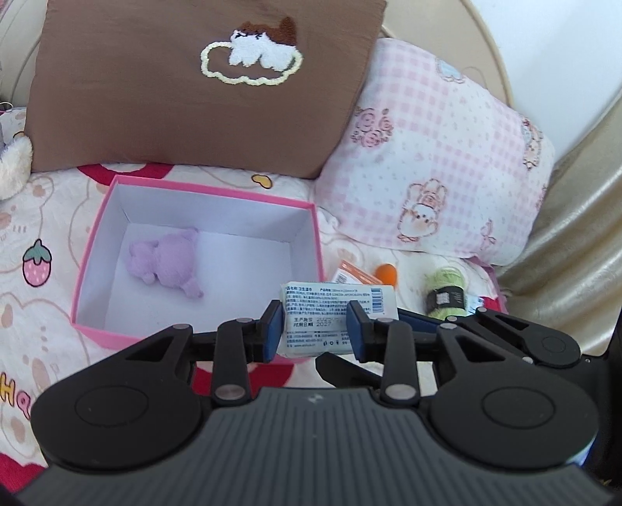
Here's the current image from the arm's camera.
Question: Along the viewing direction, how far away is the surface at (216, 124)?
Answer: approximately 42.7 cm

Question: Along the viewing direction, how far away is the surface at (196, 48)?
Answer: approximately 32.5 cm

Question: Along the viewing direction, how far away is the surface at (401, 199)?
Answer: approximately 51.8 cm

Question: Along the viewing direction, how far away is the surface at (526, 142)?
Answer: approximately 52.0 cm

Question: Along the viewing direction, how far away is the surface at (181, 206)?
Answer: approximately 38.2 cm

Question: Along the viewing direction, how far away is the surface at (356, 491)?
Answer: approximately 3.5 cm

